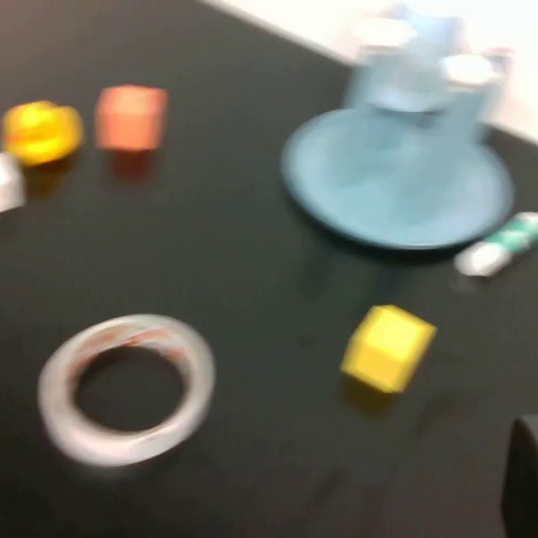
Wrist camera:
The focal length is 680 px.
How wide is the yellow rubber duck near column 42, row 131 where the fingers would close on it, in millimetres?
About 62 mm.
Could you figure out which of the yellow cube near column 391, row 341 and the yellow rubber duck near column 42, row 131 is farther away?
The yellow rubber duck.
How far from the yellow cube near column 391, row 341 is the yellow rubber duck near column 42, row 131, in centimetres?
About 30.1 cm.
